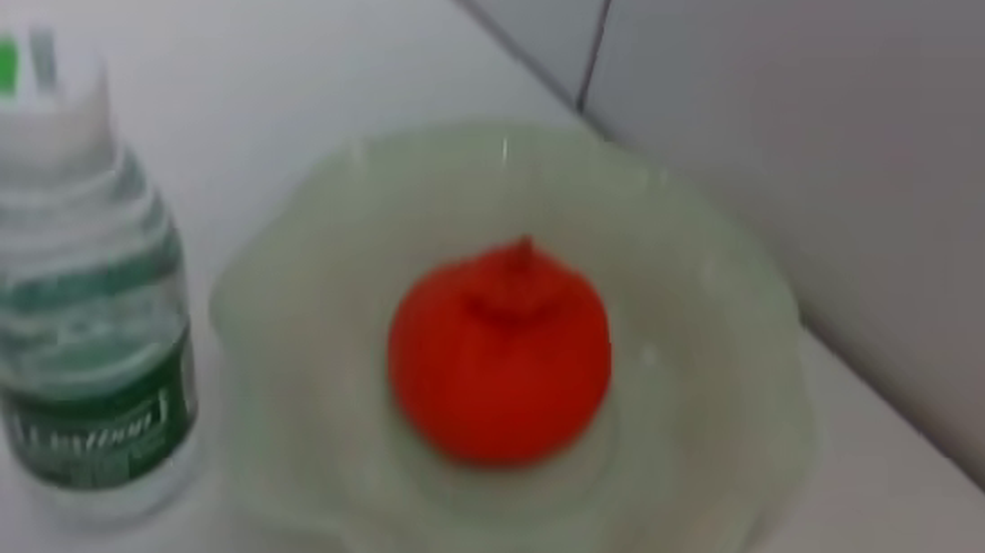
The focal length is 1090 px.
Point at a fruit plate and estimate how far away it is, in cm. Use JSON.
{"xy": [719, 309], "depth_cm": 44.8}
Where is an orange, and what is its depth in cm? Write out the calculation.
Location: (500, 351)
Opposite edges: (392, 398), (607, 321)
Span in pixels = sqrt((607 - 392)**2 + (398 - 321)**2) = 228 px
True span ~ 8.6 cm
Depth = focal length * true span / span in pixels = 1090 * 8.6 / 228 = 41.1 cm
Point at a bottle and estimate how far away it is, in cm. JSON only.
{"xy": [88, 309], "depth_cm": 30.0}
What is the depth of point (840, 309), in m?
0.489
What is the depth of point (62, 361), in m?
0.306
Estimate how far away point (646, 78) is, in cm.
52.4
